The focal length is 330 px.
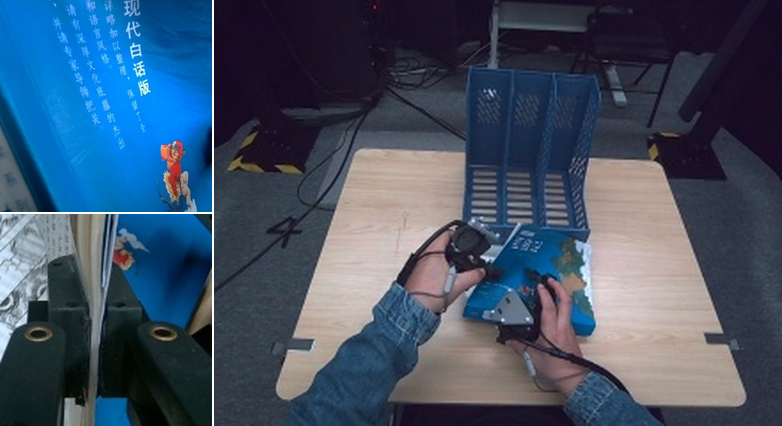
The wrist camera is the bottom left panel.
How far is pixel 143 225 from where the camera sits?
24.0cm

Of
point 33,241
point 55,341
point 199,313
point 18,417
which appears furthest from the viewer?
point 199,313

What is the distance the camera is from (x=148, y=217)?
24.3cm

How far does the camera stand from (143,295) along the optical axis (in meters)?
0.227

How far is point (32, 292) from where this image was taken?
0.685ft

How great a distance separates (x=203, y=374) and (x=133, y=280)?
6.50 inches

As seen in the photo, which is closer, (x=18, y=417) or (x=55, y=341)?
(x=18, y=417)

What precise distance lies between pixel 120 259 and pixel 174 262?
0.133ft

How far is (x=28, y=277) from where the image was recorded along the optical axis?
0.693 feet

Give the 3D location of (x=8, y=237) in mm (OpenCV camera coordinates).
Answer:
(-67, -57, 212)

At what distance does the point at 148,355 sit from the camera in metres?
0.073

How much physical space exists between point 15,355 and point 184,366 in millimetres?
35

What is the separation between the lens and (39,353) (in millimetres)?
70

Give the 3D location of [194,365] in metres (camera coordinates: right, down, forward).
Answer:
(0.018, 0.009, 0.070)

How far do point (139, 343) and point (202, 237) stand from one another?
20.1 cm

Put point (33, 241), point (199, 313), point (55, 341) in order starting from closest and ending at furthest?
point (55, 341)
point (33, 241)
point (199, 313)

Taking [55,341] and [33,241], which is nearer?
[55,341]

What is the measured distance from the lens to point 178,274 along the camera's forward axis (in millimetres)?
240

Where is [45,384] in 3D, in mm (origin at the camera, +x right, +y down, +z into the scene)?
(-12, 12, 62)

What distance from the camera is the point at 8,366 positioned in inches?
2.55

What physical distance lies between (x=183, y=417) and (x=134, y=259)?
0.599ft

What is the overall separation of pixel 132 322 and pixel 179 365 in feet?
0.070
